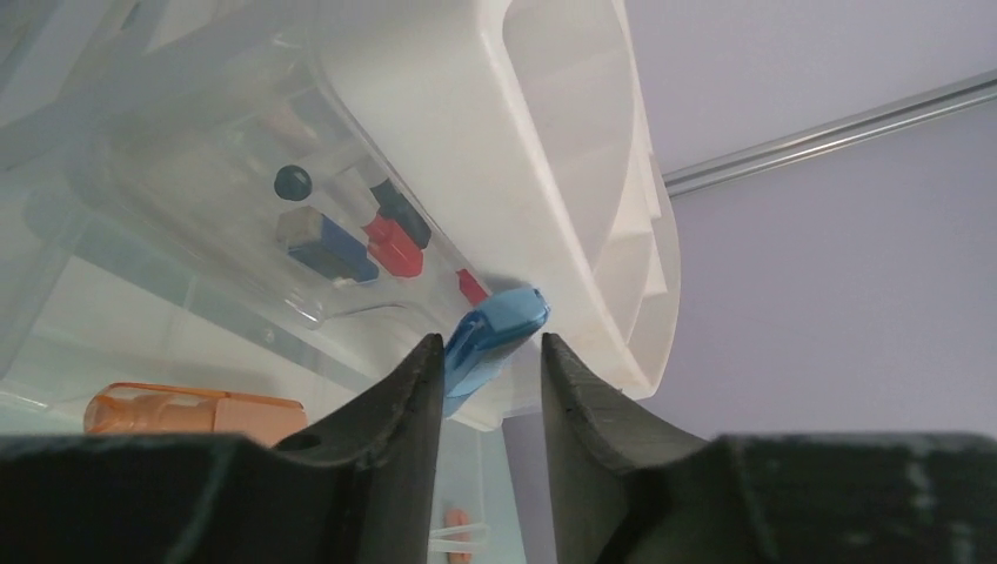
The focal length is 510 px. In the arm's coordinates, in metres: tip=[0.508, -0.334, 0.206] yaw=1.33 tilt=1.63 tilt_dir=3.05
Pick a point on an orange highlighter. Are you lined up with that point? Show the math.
Orange highlighter: at (133, 408)
Spot straight below the gripper: (219, 421)
Offset right in the picture ≈ -0.026 m
Offset up in the picture ≈ -0.011 m, ignoring height (the point only appears above the landing spot because of the viewpoint)
Picture right, in the arm's axes = (cos(yaw), sin(yaw)) = (cos(1.33), sin(1.33)) = (0.238, 0.971)
Picture up, in the arm's axes = (-sin(yaw), cos(yaw)) = (-0.971, 0.238)
Move = offset right · picture right + offset up · picture up = -0.026 · (0.238, 0.971) + (-0.011) · (-0.971, 0.238) = (0.004, -0.028) m
Goal = tip + move = (0.508, -0.334) + (0.004, -0.028) = (0.512, -0.362) m
Distance to move = √(0.004² + (-0.028)²) = 0.028 m
Lined up (within 0.02 m)? 0.028 ≥ 0.02, so no
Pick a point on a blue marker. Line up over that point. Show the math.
Blue marker: at (507, 317)
Spot straight below the gripper: (219, 421)
Offset right in the picture ≈ -0.017 m, ignoring height (the point only appears right of the landing spot because of the viewpoint)
Offset up in the picture ≈ -0.008 m, ignoring height (the point only appears above the landing spot because of the viewpoint)
Picture right, in the arm's axes = (cos(yaw), sin(yaw)) = (cos(1.33), sin(1.33)) = (0.238, 0.971)
Picture up, in the arm's axes = (-sin(yaw), cos(yaw)) = (-0.971, 0.238)
Move = offset right · picture right + offset up · picture up = -0.017 · (0.238, 0.971) + (-0.008) · (-0.971, 0.238) = (0.004, -0.018) m
Goal = tip + move = (0.508, -0.334) + (0.004, -0.018) = (0.512, -0.352) m
Distance to move = √(0.004² + (-0.018)²) = 0.018 m
Lined up before the move (within 0.02 m)? 0.018 < 0.02, so yes
